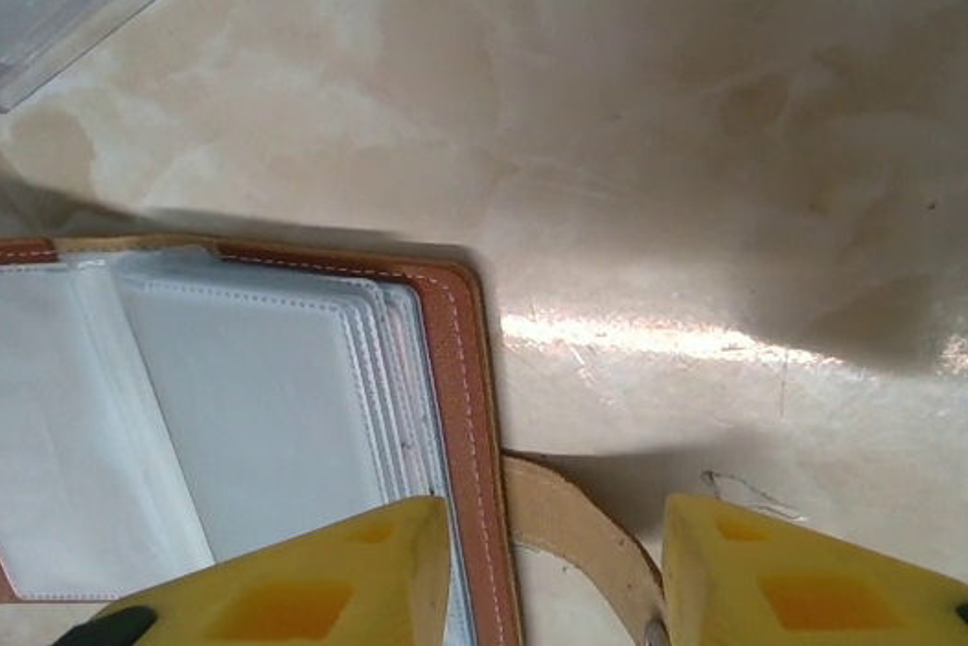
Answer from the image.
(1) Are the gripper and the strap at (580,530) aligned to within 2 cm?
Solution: no
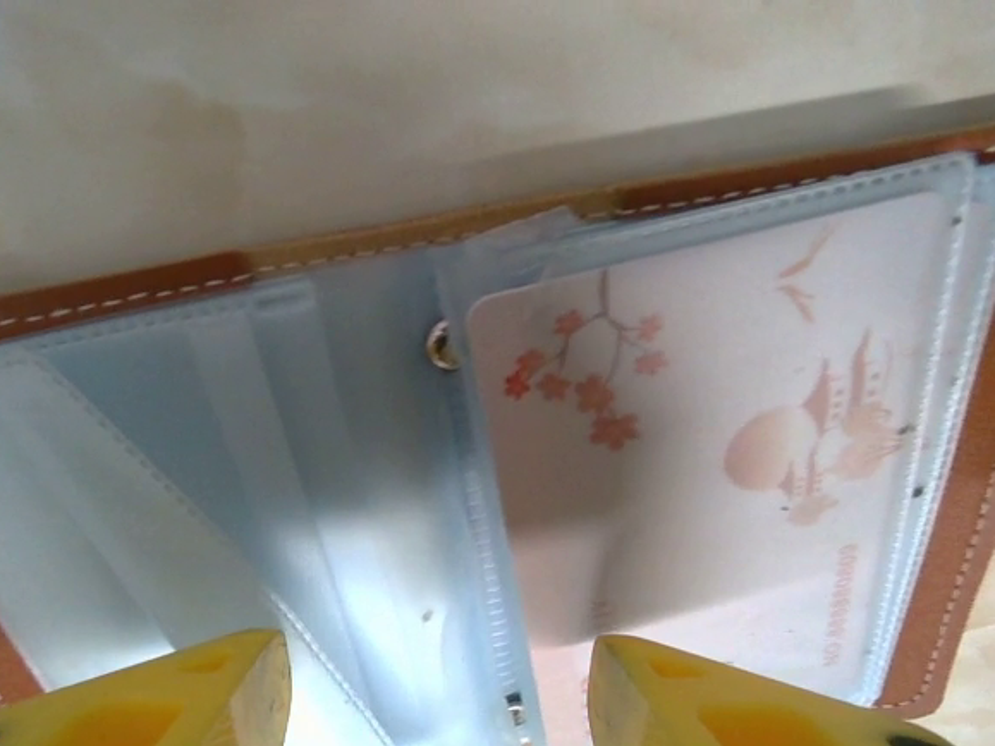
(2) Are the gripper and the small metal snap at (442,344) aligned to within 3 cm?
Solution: no
